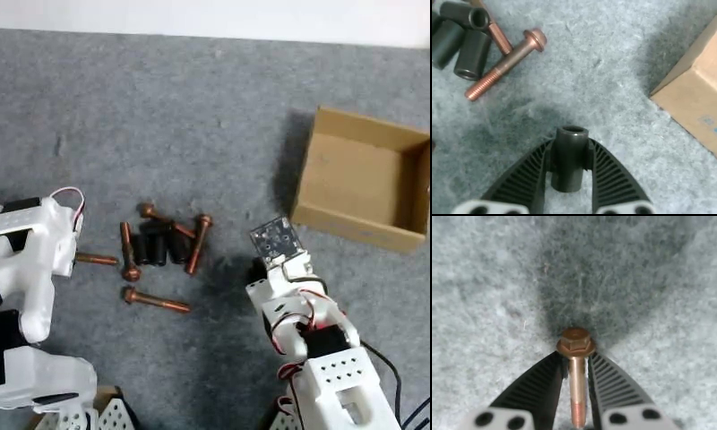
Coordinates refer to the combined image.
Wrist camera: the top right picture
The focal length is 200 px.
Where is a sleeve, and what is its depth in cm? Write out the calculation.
Position in the image: (568, 165)
Opposite edges: (570, 125), (570, 192)
Apparent span = 192 - 125 = 67 px
Real span: about 3.9 cm
Distance = focal length * real span / apparent span = 200 * 3.9 / 67 = 11.6 cm
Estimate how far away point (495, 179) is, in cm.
13.3
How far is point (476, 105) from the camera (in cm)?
14.5
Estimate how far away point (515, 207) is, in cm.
7.0
